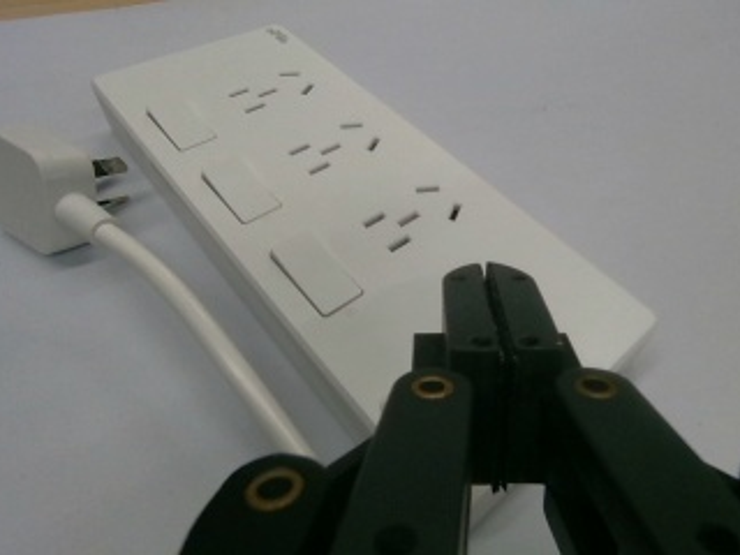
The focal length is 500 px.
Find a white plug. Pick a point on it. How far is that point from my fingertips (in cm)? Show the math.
Where the fingertips would meet: pixel (475, 311), depth: about 11.4 cm
White plug: pixel (35, 169), depth: about 14.9 cm
Ahead = object depth - fingertip depth = 14.9 - 11.4 = 3.5 cm
Right of the fingertips: about -12.9 cm
Down from the fingertips: about -4.0 cm
Distance = sqrt(ahead^2 + right^2 + down^2) = sqrt(3.5^2 + (-12.9)^2 + (-4.0)^2) = 14.0 cm
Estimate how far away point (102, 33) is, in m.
0.262
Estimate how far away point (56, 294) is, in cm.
16.3
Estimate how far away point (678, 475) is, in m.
0.056
